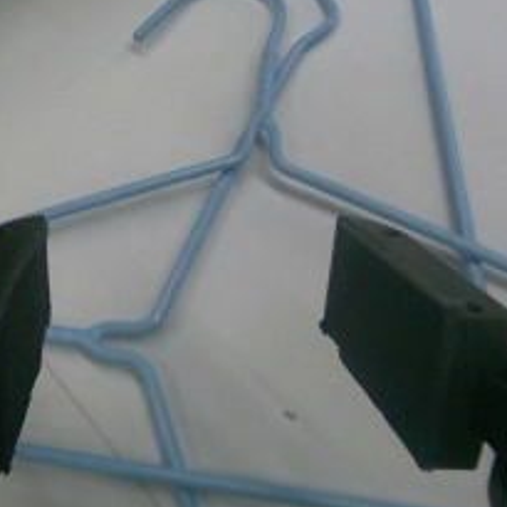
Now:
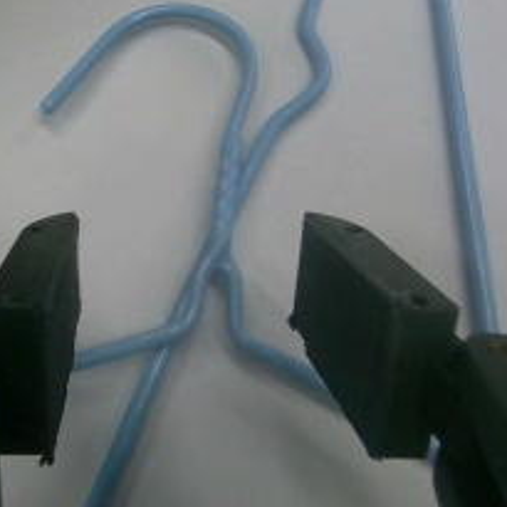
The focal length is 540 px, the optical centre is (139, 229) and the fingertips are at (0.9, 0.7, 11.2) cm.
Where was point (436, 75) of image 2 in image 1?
[414, 17]
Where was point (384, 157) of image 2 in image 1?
[379, 66]
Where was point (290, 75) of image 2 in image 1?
[309, 16]
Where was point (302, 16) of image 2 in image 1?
out of view
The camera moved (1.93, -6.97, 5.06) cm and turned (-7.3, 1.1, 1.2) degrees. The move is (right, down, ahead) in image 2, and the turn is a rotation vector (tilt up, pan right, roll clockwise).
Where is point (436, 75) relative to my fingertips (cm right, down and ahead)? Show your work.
Same point in image 1: (414, 17)
Lens distortion: small
Corrected for the turn = (414, 17) rotated by (7.3, -1.1, -1.2) degrees = (412, -71)
Parallax in y = -71 − 75 = -146 px
Pixels from centre = -71 − 229 = -300 px
Depth = (focal length × move down − pixels from centre × move ahead) / parallax = (540 × (-6.97) − (-300) × 5.06) / (-146) = (-3763.8 − (-1518)) / (-146) = -2245.8 / (-146) = 15.4 cm
Right of the camera = (x − centre x) × depth / focal length = (436 − 139) × 15.4 / 540 = 8.5 cm
Down from the camera = (y − centre y) × depth / focal length = (75 − 229) × 15.4 / 540 = -4.4 cm
Offset = (right, down, depth) − fingertips = (8.5, -4.4, 15.4) − (0.9, 0.7, 11.2) = (7.6, -5.1, 4.2) cm
Between the fingers? no
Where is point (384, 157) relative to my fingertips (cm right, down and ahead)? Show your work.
Same point in image 1: (379, 66)
Lens distortion: small
Corrected for the turn = (379, 66) rotated by (7.3, -1.1, -1.2) degrees = (374, -16)
Parallax in y = -16 − 157 = -173 px
Pixels from centre = -16 − 229 = -245 px
Depth = (focal length × move down − pixels from centre × move ahead) / parallax = (540 × (-6.97) − (-245) × 5.06) / (-173) = (-3763.8 − (-1239.7)) / (-173) = -2524.1 / (-173) = 14.6 cm
Right of the camera = (x − centre x) × depth / focal length = (384 − 139) × 14.6 / 540 = 6.6 cm
Down from the camera = (y − centre y) × depth / focal length = (157 − 229) × 14.6 / 540 = -1.9 cm
Offset = (right, down, depth) − fingertips = (6.6, -1.9, 14.6) − (0.9, 0.7, 11.2) = (5.7, -2.6, 3.4) cm
Between the fingers? no
